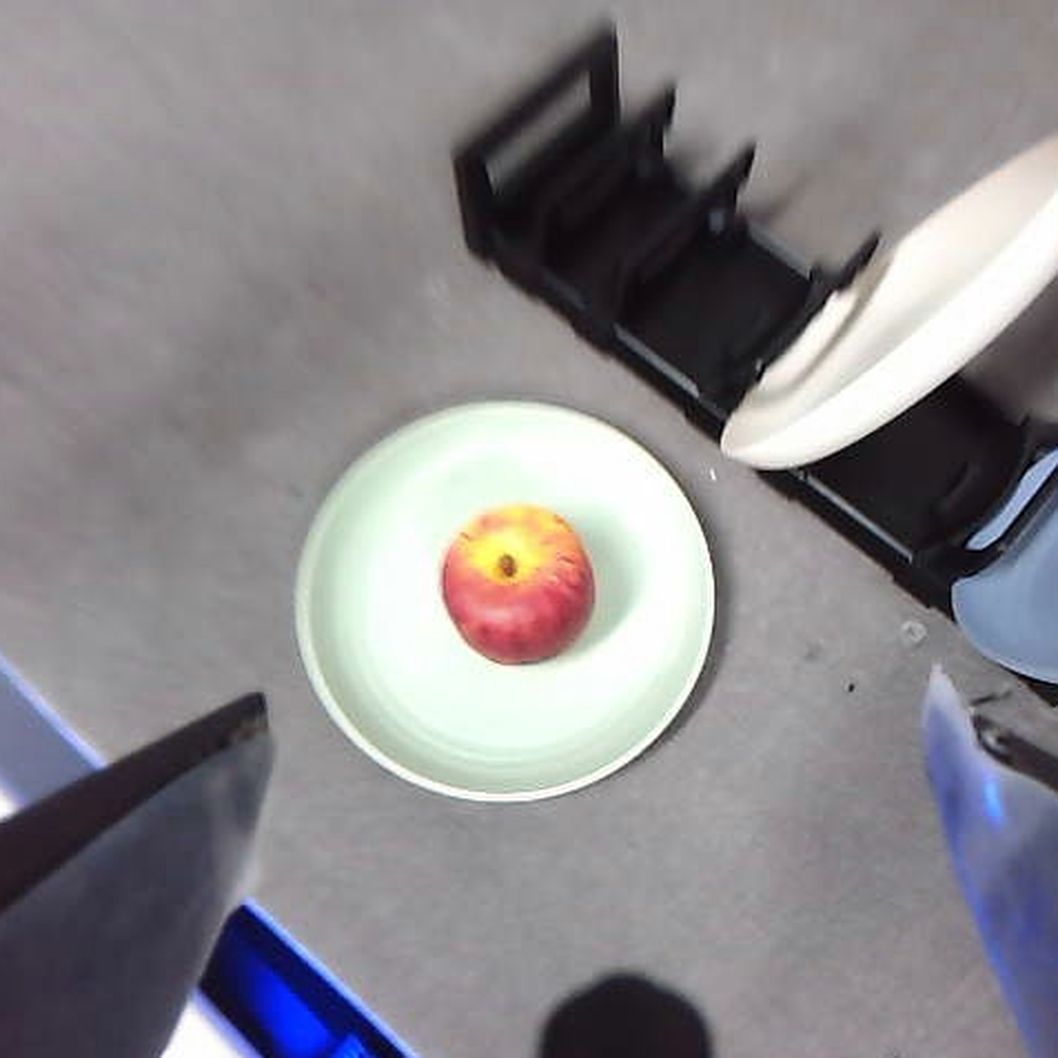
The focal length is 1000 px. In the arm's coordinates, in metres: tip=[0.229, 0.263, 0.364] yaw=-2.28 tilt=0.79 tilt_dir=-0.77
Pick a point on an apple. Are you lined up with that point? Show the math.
Apple: at (520, 588)
Spot straight below the gripper: (550, 899)
Offset right in the image ≈ -0.020 m
Offset up in the image ≈ 0.123 m
Image right, in the arm's axes = (cos(yaw), sin(yaw)) = (cos(-2.28), sin(-2.28)) = (-0.651, -0.759)
Image up, in the arm's axes = (-sin(yaw), cos(yaw)) = (0.759, -0.651)
Move = offset right × image right + offset up × image up = -0.020 × (-0.651, -0.759) + 0.123 × (0.759, -0.651) = (0.106, -0.065) m
Target = tip + move = (0.229, 0.263) + (0.106, -0.065) = (0.335, 0.198) m
Distance to move = √(0.106² + (-0.065)²) = 0.124 m
Lined up (within 0.02 m)? 0.124 ≥ 0.02, so no
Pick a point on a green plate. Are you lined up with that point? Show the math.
Green plate: at (466, 726)
Spot straight below the gripper: (550, 899)
Offset right in the image ≈ -0.042 m
Offset up in the image ≈ 0.077 m
Image right, in the arm's axes = (cos(yaw), sin(yaw)) = (cos(-2.28), sin(-2.28)) = (-0.651, -0.759)
Image up, in the arm's axes = (-sin(yaw), cos(yaw)) = (0.759, -0.651)
Move = offset right × image right + offset up × image up = -0.042 × (-0.651, -0.759) + 0.077 × (0.759, -0.651) = (0.086, -0.018) m
Target = tip + move = (0.229, 0.263) + (0.086, -0.018) = (0.315, 0.245) m
Distance to move = √(0.086² + (-0.018)²) = 0.088 m
Lined up (within 0.02 m)? 0.088 ≥ 0.02, so no
